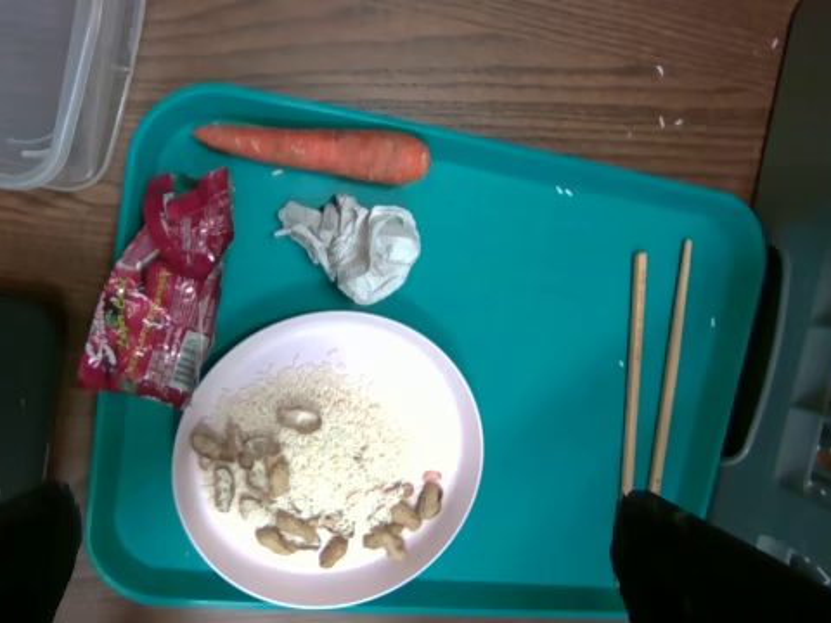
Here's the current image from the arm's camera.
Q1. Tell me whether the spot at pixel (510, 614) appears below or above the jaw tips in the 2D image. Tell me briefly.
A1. In the 2D image, the spot at pixel (510, 614) is below the jaw tips.

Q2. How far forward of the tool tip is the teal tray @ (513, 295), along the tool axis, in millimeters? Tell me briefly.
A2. I'd say 259 millimetres.

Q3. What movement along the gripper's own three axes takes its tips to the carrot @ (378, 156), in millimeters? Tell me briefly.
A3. 17 millimetres right, 14 millimetres up and 241 millimetres forward, gripper frame.

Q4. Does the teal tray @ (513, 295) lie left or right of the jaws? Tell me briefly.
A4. Right!

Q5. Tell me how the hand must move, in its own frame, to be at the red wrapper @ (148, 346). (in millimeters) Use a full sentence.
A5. Move the gripper 107 millimetres left, 77 millimetres down and 192 millimetres forward.

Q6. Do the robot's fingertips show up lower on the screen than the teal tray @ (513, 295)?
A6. Yes.

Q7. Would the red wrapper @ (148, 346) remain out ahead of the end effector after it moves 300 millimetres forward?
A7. No

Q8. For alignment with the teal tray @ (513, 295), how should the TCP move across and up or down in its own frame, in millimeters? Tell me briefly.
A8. It's 106 millimetres right and 77 millimetres down.

